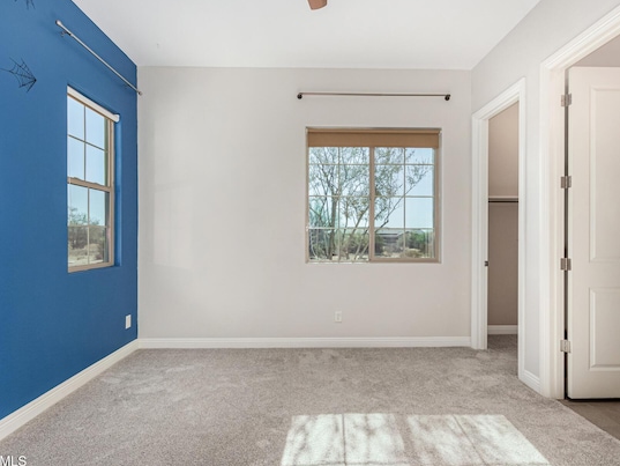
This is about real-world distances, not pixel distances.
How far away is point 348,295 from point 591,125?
2427mm

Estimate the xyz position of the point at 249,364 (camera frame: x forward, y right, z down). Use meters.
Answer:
(3.41, -0.52, 1.14)

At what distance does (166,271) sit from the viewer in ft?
12.9

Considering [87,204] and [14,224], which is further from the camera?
[87,204]

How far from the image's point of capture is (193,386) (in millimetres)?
2907

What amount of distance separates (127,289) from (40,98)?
5.95ft

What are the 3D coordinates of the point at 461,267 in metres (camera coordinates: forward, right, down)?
(3.99, 1.54, 0.35)

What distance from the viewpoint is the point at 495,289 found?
4.47m

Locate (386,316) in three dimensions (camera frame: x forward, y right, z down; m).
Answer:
(3.97, 0.77, 0.84)

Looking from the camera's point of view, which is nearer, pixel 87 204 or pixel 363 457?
pixel 363 457

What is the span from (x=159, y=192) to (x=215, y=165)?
0.61m

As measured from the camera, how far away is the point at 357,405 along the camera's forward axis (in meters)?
2.57

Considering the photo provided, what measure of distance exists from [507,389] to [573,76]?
2.21 metres

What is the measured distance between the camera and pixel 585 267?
8.60 ft

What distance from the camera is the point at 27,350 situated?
2.37 m

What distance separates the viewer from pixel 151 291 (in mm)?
3929

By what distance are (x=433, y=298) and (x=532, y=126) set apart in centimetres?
187

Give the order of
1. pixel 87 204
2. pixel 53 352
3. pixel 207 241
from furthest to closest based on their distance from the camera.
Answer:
1. pixel 207 241
2. pixel 87 204
3. pixel 53 352

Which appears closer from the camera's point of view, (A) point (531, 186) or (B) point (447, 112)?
(A) point (531, 186)

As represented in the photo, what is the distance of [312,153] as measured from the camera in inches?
160

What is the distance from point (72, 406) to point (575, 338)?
11.1ft

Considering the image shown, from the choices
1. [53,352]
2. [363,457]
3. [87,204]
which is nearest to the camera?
[363,457]

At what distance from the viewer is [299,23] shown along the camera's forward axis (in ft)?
10.2
